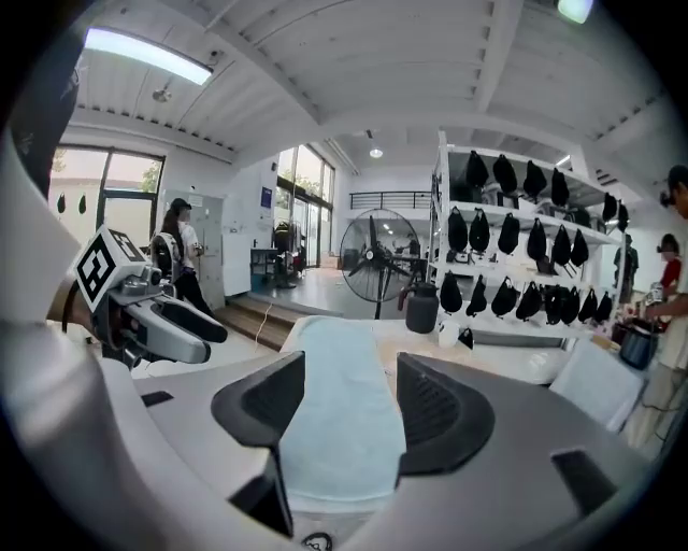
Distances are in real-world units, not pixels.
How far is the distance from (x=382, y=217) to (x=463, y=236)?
65.8cm

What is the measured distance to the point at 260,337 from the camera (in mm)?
1637

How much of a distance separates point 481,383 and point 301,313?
2.27 meters

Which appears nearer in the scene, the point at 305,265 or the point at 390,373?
the point at 390,373

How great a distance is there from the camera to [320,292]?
118.27 inches

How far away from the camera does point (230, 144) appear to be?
6.807 feet

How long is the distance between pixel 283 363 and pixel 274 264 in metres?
4.00

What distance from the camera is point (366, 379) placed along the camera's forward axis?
0.39 metres

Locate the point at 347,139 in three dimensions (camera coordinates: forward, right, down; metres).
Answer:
(4.485, 0.024, -4.424)

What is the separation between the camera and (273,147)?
207.9cm

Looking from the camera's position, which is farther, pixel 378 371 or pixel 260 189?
pixel 260 189

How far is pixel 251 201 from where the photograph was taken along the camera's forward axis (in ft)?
9.72

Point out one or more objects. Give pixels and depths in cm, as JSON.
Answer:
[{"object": "towel", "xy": [334, 372], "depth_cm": 41.4}]

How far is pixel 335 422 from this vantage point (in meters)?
0.26

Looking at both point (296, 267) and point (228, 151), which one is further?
point (296, 267)

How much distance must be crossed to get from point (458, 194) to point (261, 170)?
382.4 centimetres

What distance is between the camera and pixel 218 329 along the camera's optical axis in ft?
0.59

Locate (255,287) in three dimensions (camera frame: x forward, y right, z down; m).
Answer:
(2.884, -1.778, 0.298)
